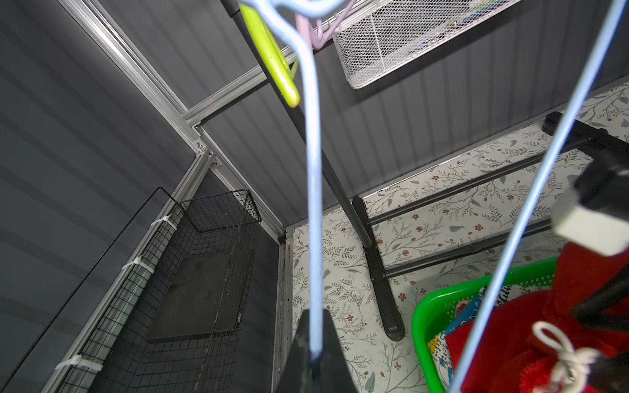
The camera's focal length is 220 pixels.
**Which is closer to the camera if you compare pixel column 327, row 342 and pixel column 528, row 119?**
pixel column 327, row 342

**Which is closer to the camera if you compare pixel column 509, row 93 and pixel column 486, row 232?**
pixel column 486, row 232

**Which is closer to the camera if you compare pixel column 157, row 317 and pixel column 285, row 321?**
pixel column 157, row 317

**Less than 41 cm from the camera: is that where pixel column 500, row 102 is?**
no

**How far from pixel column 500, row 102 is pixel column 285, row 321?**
83.4 cm

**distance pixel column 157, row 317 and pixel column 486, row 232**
65.7 cm

